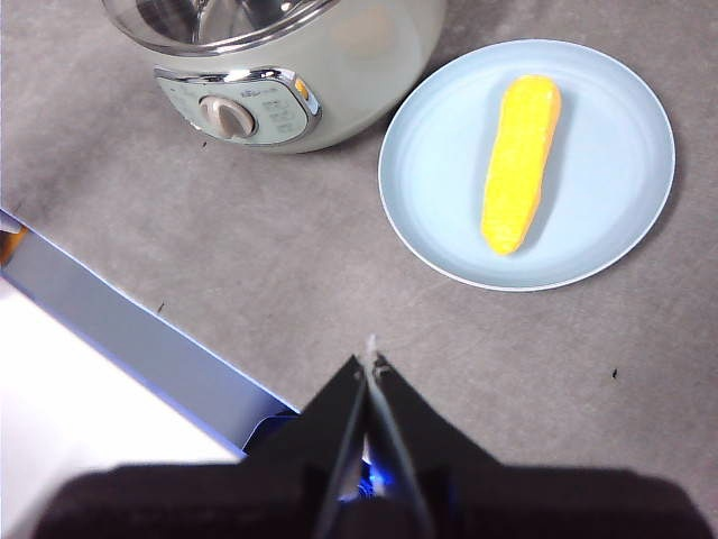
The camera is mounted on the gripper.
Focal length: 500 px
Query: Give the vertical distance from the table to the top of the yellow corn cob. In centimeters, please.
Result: 3.9 centimeters
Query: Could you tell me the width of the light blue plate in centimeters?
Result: 19.9 centimeters
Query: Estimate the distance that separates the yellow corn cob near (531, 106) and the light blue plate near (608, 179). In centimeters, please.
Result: 7.5 centimeters
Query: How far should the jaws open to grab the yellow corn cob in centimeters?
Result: 3.6 centimeters
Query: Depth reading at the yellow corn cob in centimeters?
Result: 35.1 centimeters
